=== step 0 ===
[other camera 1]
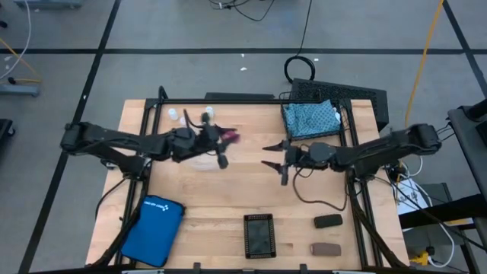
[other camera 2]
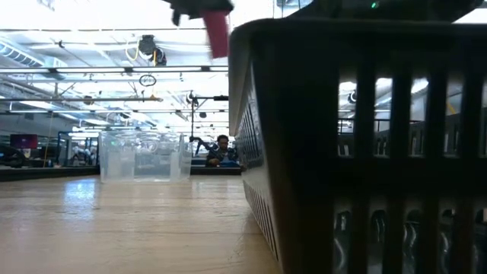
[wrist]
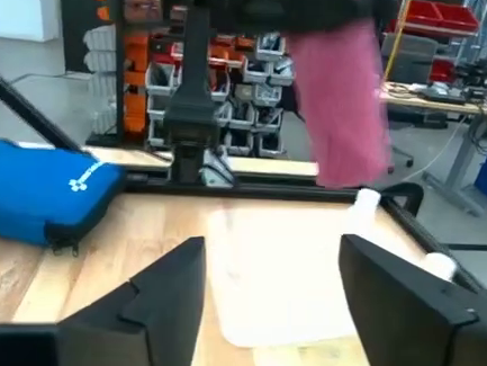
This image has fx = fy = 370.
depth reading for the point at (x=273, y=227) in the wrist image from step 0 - 56 centimetres.
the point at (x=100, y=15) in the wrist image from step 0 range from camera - 245 centimetres.
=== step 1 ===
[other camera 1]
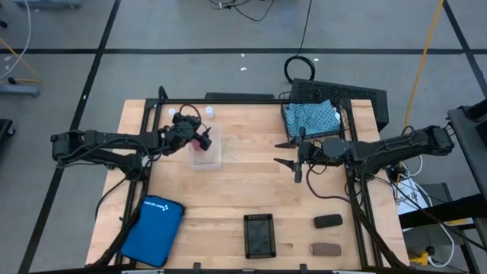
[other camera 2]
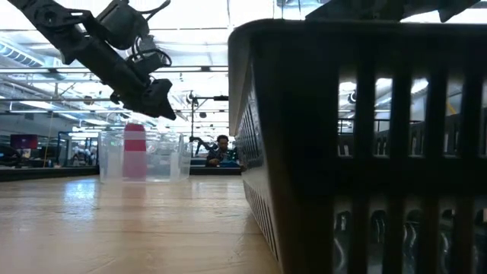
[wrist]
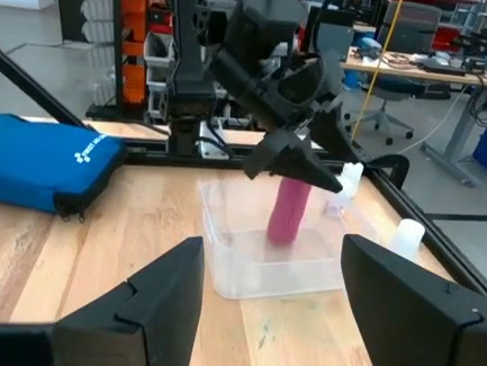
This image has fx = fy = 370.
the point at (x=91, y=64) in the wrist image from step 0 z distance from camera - 242 centimetres.
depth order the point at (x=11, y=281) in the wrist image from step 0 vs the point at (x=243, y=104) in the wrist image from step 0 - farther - The point at (x=243, y=104) in the wrist image from step 0.
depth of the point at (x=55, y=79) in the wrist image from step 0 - 403 centimetres.
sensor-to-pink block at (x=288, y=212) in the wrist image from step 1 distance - 48 centimetres.
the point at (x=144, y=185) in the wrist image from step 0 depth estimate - 59 centimetres.
